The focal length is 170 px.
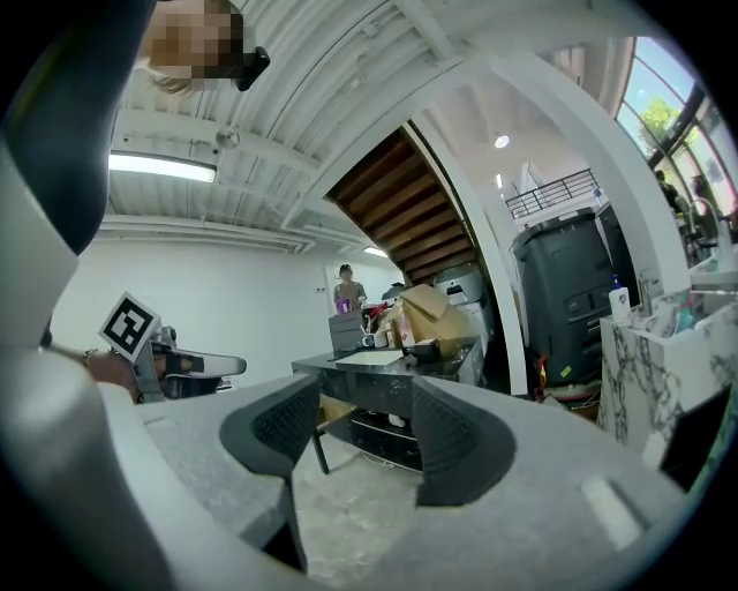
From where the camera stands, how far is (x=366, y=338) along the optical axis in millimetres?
1131

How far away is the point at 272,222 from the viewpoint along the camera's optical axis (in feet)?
8.27

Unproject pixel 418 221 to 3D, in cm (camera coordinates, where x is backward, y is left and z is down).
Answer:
(-225.0, -70.0, -100.0)

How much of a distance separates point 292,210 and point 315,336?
1993mm

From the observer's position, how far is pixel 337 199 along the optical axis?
7.012 feet

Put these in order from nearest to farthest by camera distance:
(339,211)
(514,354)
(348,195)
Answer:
(514,354) < (348,195) < (339,211)

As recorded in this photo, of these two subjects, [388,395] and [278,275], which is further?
[278,275]

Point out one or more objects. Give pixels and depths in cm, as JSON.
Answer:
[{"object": "table", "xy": [381, 372], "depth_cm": 56.7}]

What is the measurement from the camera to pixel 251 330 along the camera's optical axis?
221.3cm

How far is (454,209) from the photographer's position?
1892mm

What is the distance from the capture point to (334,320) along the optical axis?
1.69 m

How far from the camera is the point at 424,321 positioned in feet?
3.08

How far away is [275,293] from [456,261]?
292.8 cm

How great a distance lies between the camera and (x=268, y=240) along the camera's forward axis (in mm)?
2417

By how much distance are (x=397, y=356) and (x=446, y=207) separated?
206.0 centimetres

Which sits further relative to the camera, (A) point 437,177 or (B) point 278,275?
(B) point 278,275

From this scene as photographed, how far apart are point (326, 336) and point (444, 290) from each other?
2.14m

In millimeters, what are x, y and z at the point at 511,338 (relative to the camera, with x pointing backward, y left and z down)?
(-806, -813, 254)
